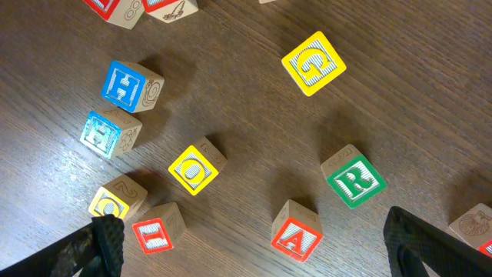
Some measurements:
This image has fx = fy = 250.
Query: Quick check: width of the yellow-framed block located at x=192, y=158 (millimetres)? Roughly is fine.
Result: 30
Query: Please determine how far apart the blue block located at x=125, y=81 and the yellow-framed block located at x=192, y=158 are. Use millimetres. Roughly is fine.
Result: 76
